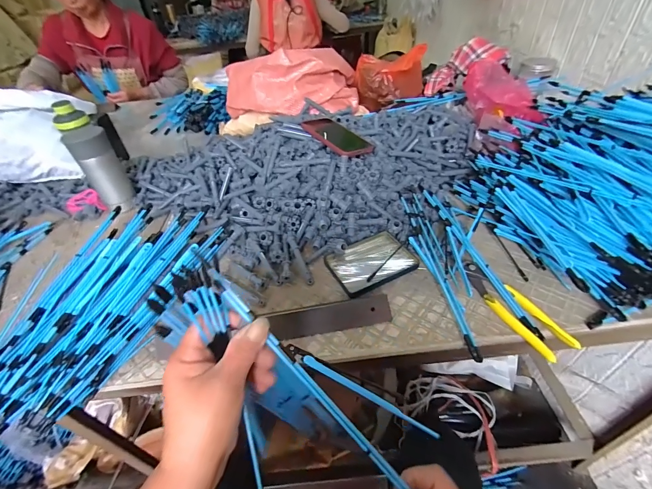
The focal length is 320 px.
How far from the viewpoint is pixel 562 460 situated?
2.967ft

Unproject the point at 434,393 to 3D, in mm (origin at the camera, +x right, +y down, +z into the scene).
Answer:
(352, 485, 1035)

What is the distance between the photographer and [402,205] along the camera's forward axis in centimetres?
57.2

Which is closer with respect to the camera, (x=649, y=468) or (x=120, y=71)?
(x=649, y=468)

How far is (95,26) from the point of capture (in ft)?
4.40

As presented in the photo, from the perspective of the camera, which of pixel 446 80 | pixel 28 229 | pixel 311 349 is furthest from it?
pixel 446 80

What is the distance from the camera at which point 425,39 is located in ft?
6.64

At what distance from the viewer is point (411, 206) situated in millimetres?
575

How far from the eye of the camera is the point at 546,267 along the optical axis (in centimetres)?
47.7

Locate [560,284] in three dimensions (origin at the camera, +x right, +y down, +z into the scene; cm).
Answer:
(33.5, 5.6, 45.3)

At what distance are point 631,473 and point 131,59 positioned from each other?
2.25 metres

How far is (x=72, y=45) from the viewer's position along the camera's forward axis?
135.8 cm

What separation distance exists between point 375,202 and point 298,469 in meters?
0.85

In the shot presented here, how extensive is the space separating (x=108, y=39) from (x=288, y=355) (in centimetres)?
177.7

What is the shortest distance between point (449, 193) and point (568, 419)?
86.1cm

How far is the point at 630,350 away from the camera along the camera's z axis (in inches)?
29.47

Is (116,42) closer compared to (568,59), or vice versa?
(568,59)

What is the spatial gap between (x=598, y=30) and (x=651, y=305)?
0.71 metres

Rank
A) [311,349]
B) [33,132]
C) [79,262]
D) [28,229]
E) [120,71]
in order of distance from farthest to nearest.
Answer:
[120,71], [33,132], [28,229], [79,262], [311,349]

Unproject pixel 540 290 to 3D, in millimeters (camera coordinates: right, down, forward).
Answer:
(306, 65, 454)

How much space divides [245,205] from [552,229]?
20.44 inches

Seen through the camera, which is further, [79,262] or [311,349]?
[79,262]

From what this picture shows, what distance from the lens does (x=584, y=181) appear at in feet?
1.55
